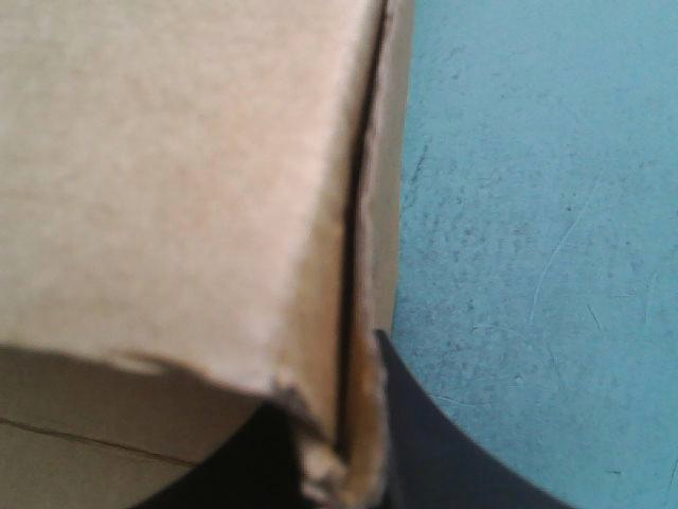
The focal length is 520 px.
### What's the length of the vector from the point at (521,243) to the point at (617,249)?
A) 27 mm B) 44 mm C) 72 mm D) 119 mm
B

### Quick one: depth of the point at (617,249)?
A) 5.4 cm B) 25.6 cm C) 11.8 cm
B

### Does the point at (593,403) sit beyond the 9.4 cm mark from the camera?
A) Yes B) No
A

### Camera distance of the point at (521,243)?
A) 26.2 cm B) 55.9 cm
A

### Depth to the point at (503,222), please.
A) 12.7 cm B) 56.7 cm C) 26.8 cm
C

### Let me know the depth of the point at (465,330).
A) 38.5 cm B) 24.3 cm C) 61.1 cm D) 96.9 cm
B

